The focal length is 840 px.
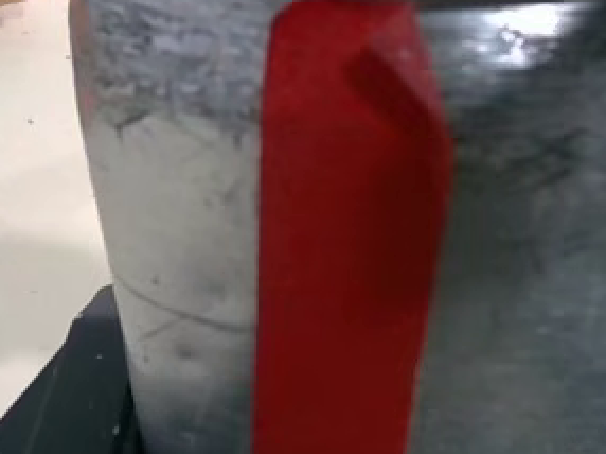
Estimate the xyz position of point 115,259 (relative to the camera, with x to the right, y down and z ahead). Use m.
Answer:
(-0.014, 0.002, 0.061)

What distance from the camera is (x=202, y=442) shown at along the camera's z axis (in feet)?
0.199

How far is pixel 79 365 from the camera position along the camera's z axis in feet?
0.229

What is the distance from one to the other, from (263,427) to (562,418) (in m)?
0.020

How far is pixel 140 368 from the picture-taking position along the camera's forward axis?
0.207ft

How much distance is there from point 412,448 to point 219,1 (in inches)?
1.28

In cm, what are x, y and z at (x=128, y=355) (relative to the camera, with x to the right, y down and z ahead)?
(-1.4, 1.0, 6.5)

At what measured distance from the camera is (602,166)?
5.4 cm

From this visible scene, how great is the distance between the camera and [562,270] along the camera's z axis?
5.4cm

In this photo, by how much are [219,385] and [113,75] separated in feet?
0.073

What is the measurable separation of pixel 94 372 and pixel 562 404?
3.7cm

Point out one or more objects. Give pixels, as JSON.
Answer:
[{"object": "jar", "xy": [399, 327]}]

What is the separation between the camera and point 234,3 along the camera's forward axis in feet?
0.181

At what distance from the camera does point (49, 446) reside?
0.208 feet

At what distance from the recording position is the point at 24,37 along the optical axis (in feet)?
1.557
